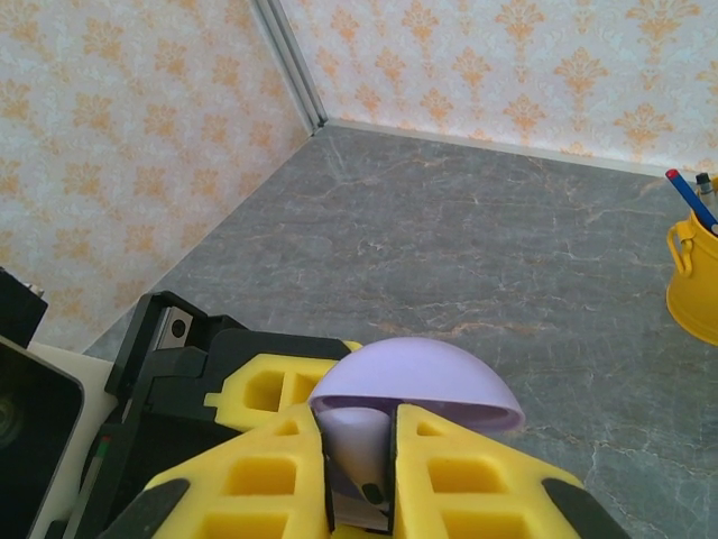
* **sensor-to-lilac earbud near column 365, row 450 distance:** 8.8 cm.
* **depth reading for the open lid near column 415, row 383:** 9.1 cm.
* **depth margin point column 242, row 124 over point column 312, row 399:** 68.6 cm.
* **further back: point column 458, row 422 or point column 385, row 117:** Point column 385, row 117.
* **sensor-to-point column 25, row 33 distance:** 52.9 cm.
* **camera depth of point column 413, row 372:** 9.3 cm.
